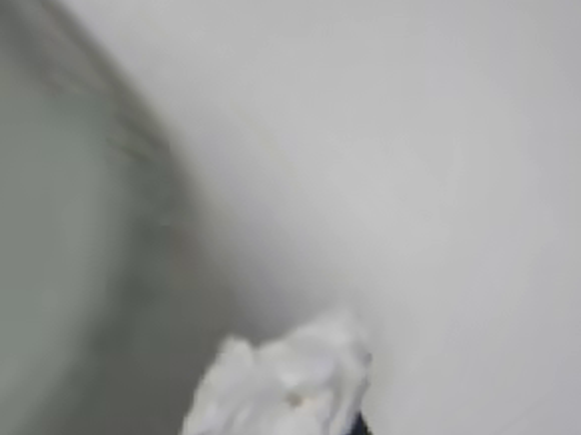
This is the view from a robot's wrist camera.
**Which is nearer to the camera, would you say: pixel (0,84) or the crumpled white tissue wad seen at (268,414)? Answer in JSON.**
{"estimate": "crumpled white tissue wad seen at (268,414)"}

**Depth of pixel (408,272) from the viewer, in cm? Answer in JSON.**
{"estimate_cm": 28.7}

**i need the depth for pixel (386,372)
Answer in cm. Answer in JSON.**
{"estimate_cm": 28.5}

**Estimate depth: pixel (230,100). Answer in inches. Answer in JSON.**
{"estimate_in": 12.0}

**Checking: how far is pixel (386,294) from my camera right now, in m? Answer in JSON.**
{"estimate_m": 0.288}

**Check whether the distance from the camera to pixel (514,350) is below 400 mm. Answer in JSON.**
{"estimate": true}

